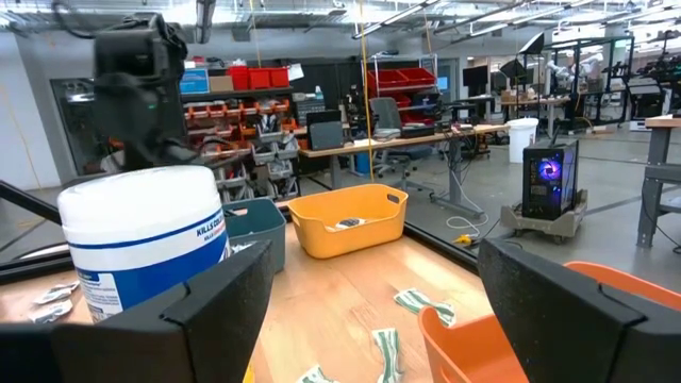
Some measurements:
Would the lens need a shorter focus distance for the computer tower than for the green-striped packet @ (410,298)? no
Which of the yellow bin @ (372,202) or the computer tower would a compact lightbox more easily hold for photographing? the yellow bin
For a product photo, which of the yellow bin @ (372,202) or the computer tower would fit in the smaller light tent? the yellow bin
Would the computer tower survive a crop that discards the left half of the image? yes
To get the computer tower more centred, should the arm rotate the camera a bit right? yes
